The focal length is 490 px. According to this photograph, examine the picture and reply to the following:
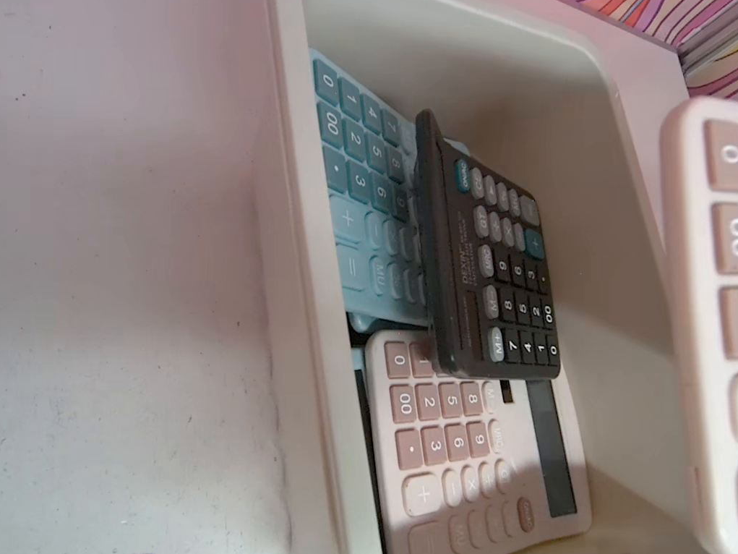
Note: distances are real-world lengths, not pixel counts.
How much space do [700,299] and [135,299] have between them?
264 mm

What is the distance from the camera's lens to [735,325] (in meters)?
0.126

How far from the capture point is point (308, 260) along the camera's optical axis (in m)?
0.169

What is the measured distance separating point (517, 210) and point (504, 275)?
4.7 cm

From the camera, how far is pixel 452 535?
0.780 feet

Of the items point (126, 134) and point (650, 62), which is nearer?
point (126, 134)

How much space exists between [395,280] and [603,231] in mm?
145

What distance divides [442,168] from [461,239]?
0.119 ft

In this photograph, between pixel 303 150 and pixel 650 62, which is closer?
pixel 303 150

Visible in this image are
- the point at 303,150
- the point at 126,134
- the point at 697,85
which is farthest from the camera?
the point at 697,85

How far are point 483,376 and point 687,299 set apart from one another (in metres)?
0.125

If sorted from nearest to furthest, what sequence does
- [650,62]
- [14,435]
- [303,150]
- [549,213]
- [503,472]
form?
1. [303,150]
2. [14,435]
3. [503,472]
4. [549,213]
5. [650,62]

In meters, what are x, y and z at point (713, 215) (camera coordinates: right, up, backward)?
(0.095, 0.015, -0.133)

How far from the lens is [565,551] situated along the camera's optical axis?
0.868 feet

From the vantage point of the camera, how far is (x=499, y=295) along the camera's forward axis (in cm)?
26.3

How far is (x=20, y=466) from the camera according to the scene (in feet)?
0.750

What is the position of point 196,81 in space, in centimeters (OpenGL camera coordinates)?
(-11.4, 12.0, -33.4)

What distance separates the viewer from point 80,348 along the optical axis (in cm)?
25.5

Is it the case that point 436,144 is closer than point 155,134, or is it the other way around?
point 436,144

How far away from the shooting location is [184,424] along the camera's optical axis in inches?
10.47

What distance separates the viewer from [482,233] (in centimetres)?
26.5

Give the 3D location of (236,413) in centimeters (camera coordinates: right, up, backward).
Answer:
(-7.7, -7.5, -28.0)

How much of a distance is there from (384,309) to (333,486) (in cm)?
9.5
